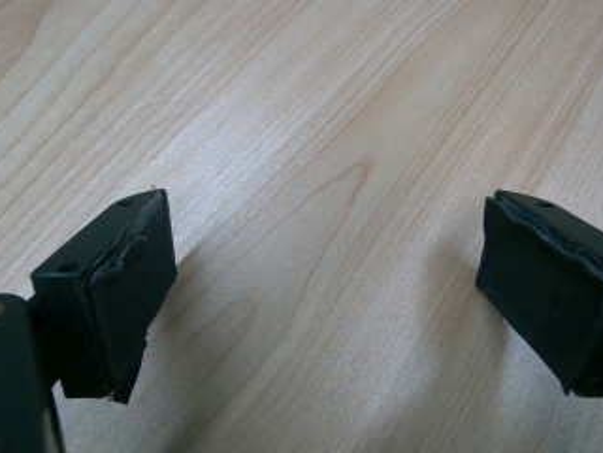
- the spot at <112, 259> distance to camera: 65 millimetres.
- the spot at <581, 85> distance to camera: 129 millimetres.
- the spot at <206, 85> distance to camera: 126 millimetres.
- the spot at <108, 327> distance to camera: 61 millimetres.
